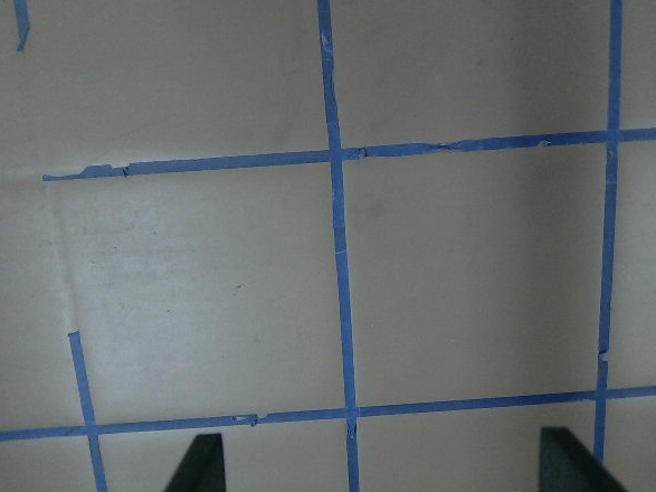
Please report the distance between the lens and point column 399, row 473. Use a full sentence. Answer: In camera coordinates, point column 399, row 473 has a depth of 0.503 m.
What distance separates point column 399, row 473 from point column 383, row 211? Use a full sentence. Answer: Point column 399, row 473 and point column 383, row 211 are 0.258 m apart.
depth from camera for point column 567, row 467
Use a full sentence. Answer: The range from the camera to point column 567, row 467 is 0.125 m.
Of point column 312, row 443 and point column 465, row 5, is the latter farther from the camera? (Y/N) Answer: N
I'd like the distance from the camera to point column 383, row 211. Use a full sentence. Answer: In this image, the depth of point column 383, row 211 is roughly 0.454 m.
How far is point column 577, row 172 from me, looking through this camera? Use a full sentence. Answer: In camera coordinates, point column 577, row 172 has a depth of 0.447 m.
